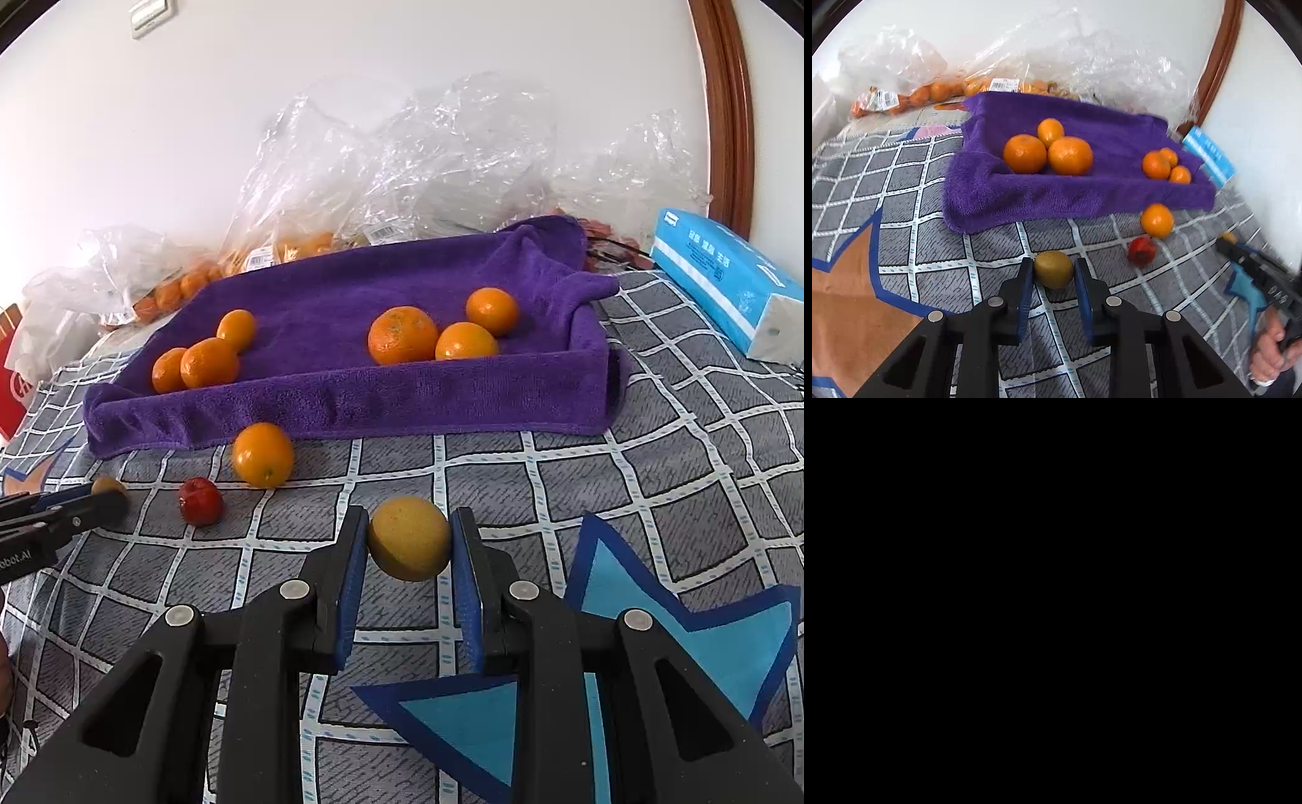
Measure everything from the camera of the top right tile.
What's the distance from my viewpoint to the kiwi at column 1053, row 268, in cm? 10.7 centimeters
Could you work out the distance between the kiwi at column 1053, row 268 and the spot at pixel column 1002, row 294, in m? 0.036 meters
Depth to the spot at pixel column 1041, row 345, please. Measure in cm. 8.8 centimeters
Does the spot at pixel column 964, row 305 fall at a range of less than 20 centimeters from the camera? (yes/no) Yes
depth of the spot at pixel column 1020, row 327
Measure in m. 0.065 meters
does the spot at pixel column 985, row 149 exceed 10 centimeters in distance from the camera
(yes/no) Yes
